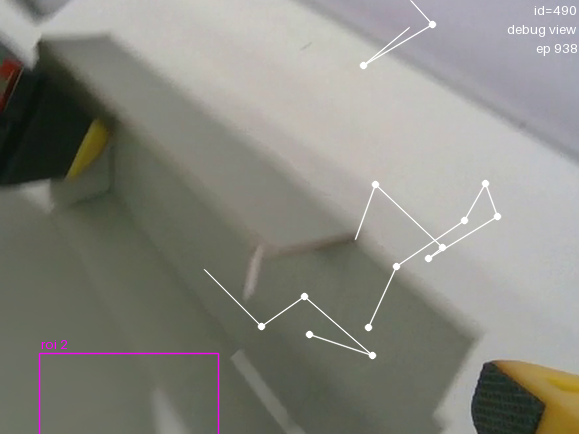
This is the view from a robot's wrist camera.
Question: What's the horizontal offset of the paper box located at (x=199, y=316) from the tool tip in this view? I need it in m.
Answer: 0.018 m to the left.

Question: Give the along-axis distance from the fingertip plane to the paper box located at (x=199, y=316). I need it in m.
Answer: 0.184 m.

